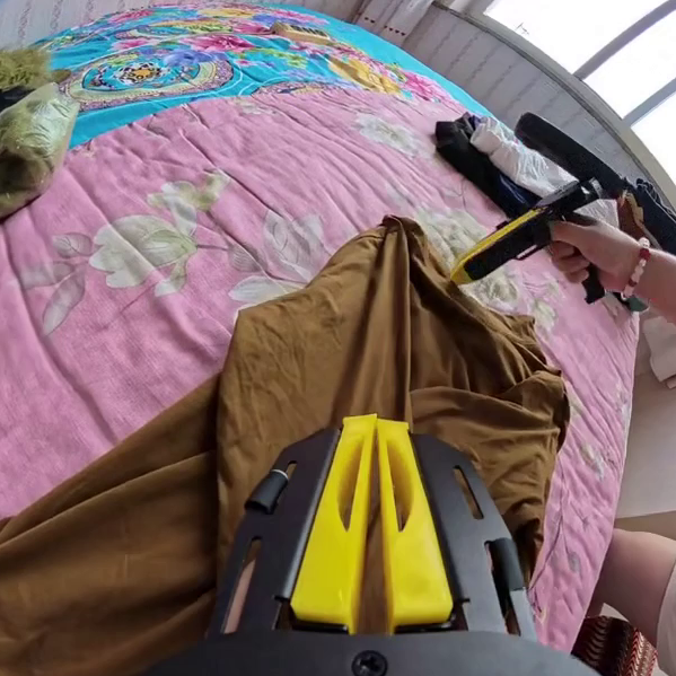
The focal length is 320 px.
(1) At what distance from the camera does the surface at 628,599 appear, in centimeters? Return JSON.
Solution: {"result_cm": 25.5}
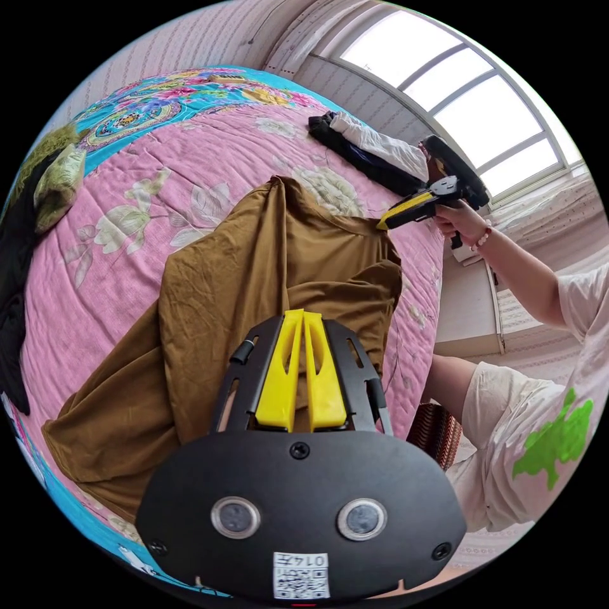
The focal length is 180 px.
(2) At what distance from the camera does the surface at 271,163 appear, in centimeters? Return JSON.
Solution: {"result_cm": 27.8}
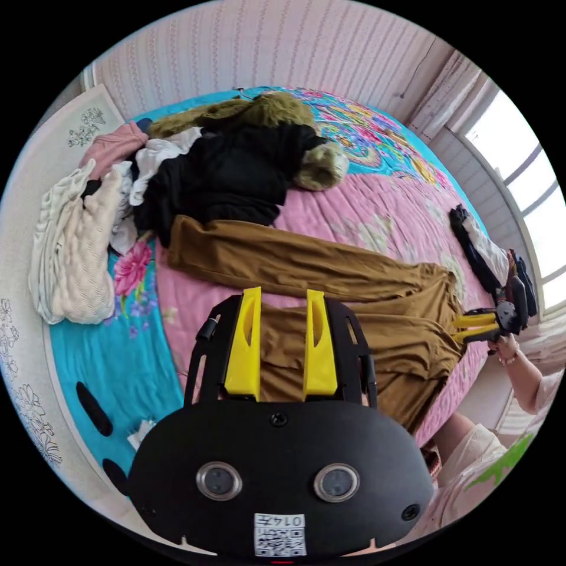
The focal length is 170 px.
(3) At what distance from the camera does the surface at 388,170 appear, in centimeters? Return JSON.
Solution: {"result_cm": 47.1}
